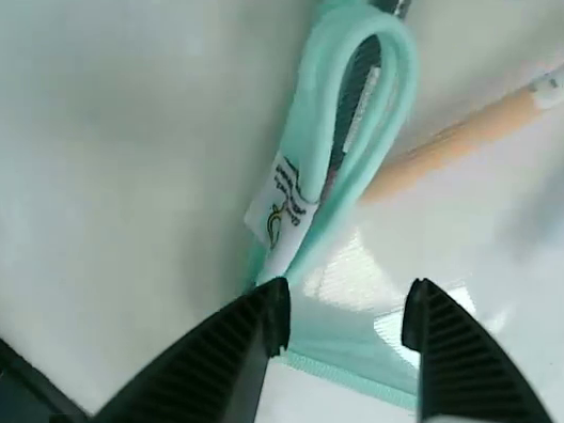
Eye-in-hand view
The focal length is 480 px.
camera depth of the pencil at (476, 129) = 165 mm
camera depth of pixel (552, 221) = 183 mm
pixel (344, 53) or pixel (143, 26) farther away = pixel (143, 26)
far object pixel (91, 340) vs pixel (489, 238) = pixel (91, 340)
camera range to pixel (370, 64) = 158 mm
